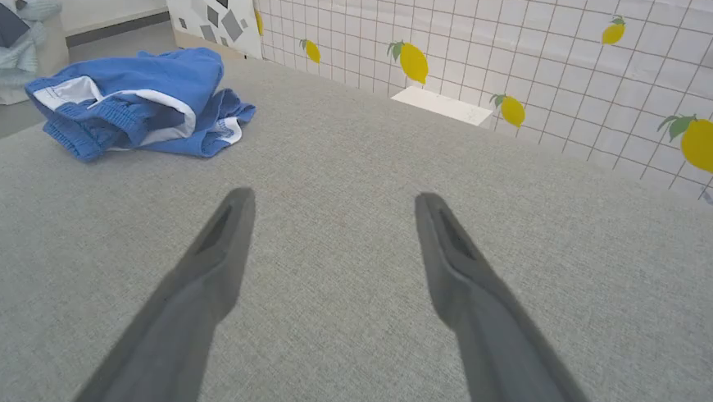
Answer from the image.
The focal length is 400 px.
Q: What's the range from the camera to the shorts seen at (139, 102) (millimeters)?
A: Close to 337 mm.
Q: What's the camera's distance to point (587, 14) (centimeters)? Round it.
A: Approximately 72 cm.
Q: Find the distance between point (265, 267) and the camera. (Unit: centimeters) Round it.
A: The camera is 27 cm from point (265, 267).
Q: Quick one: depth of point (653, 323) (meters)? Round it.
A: 0.25 m or so.
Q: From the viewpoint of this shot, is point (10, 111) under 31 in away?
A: No
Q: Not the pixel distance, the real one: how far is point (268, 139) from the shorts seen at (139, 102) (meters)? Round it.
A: Somewhere around 0.12 m.
